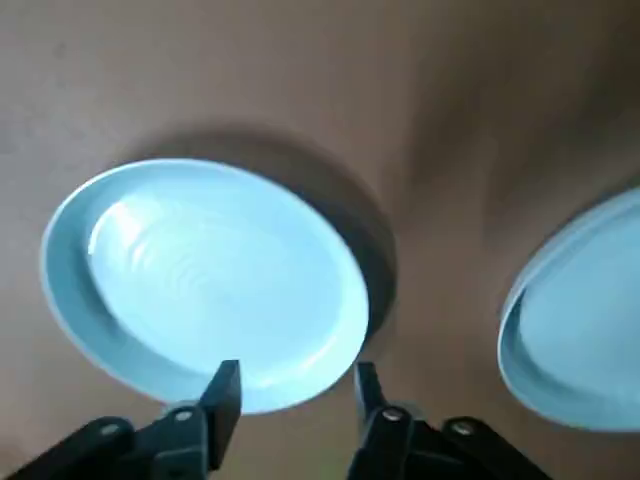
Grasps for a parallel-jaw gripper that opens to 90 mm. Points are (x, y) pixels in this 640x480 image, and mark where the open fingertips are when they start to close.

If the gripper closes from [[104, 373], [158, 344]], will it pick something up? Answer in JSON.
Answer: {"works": true}

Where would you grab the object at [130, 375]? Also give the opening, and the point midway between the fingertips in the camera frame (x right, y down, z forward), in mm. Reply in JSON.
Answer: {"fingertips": [[46, 319], [130, 318]], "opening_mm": 57, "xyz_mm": [-149, 49, 246]}

